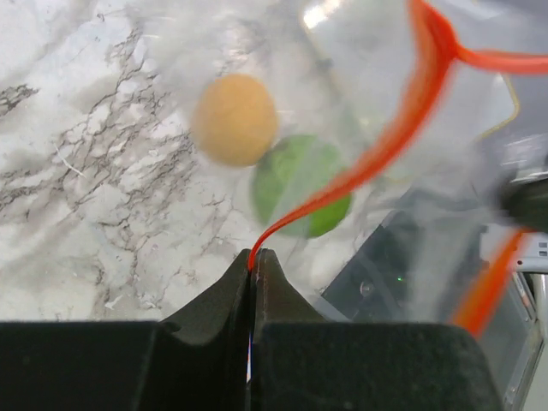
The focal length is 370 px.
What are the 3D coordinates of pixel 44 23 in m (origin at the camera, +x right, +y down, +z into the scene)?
(-0.215, -0.171, 0.346)

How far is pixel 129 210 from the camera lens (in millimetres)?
374

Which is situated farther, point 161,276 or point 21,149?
point 161,276

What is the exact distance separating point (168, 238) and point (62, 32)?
22.4 centimetres

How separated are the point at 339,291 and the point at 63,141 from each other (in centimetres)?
38.7

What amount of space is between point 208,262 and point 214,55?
0.248 m

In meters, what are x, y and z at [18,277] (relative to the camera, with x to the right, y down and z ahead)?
(-0.219, 0.062, 0.314)

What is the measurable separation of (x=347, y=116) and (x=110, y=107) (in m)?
0.342

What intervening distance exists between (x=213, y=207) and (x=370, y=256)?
270mm

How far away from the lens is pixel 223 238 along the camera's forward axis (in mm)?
432

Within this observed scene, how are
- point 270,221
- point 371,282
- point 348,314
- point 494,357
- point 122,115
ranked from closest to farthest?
point 122,115, point 270,221, point 348,314, point 371,282, point 494,357

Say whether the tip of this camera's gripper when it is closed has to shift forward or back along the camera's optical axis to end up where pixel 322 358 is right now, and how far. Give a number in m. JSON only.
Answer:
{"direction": "back", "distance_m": 0.117}

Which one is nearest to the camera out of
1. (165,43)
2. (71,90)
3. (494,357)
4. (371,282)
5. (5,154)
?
(5,154)

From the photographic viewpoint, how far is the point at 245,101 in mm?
468

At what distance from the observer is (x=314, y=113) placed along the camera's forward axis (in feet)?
1.762

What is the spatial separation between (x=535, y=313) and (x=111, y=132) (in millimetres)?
1015

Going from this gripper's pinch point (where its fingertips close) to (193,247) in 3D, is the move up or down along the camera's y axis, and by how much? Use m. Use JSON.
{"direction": "down", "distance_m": 0.027}

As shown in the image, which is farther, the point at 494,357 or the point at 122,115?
the point at 494,357

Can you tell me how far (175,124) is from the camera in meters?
0.411

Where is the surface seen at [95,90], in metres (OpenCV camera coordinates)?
(-0.177, -0.114, 0.366)

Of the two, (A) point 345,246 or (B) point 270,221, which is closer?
(B) point 270,221

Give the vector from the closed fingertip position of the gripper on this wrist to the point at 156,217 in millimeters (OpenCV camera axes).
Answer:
(-116, -8, 240)

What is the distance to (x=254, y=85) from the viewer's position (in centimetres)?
48.1

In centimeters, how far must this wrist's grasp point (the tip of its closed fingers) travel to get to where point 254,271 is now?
3.3

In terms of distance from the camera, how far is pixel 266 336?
0.110 ft

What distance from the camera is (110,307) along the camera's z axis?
0.353 metres

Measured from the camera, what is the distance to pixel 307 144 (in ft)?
1.718
